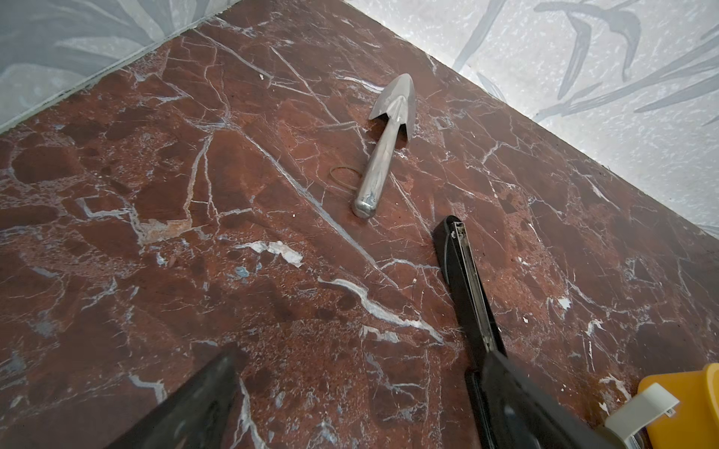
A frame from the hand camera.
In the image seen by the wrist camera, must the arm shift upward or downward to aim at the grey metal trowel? up
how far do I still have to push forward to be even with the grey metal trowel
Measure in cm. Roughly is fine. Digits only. 30
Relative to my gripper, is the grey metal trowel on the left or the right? right
